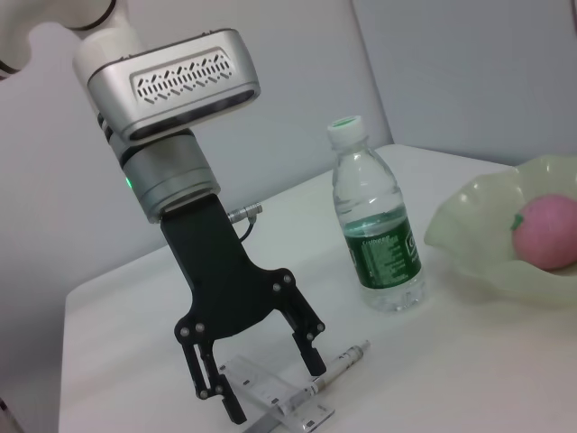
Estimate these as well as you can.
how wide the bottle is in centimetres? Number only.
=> 5.7
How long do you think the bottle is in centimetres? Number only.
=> 17.7
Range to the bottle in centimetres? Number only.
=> 46.0
